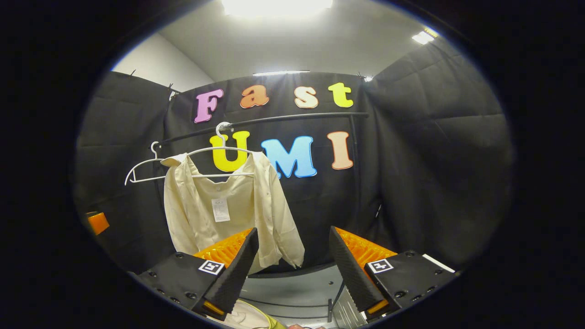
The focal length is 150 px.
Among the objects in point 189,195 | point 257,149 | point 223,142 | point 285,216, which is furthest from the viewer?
point 257,149

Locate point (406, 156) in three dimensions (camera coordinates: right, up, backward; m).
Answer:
(0.686, 0.077, -0.696)

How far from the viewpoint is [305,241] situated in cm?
103.4

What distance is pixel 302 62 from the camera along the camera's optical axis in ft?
5.802

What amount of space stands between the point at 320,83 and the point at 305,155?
711 millimetres

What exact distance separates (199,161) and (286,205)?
78.4cm

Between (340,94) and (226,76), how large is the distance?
2.305 meters

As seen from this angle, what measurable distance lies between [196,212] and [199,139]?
2.669 feet

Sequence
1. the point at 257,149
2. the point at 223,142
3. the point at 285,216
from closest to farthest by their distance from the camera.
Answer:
the point at 223,142, the point at 285,216, the point at 257,149

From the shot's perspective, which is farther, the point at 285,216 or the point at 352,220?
the point at 352,220

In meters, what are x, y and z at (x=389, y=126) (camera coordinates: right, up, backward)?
(0.674, 0.329, -0.826)

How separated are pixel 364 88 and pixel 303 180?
1.075 metres

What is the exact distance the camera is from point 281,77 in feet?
3.181

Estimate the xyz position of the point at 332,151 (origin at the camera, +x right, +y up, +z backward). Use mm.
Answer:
(269, 128, -991)

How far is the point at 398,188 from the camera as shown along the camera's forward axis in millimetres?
750

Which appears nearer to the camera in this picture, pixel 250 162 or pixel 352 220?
pixel 250 162

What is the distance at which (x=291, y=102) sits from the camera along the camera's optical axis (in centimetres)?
97.6

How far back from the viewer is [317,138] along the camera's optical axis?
98.2 cm

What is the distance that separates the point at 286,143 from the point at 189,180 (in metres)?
0.718

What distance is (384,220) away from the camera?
881 mm

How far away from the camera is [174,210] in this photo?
299 millimetres

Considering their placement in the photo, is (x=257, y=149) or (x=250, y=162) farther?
(x=257, y=149)

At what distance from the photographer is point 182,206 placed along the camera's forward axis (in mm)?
310
